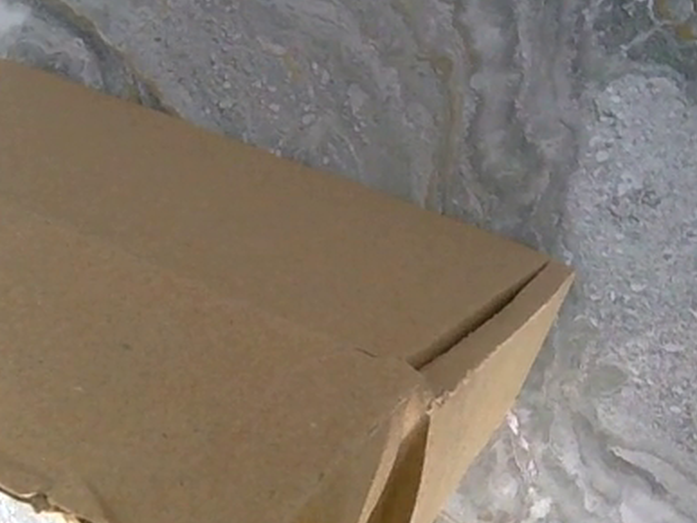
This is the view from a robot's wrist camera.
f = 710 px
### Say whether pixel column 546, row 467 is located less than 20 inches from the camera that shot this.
yes

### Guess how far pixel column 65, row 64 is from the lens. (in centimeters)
around 33 centimeters

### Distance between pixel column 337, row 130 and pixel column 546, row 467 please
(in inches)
around 6 inches

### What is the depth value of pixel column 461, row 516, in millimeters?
around 259 millimeters

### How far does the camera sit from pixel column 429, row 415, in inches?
around 5 inches

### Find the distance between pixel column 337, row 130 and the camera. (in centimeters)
around 28 centimeters

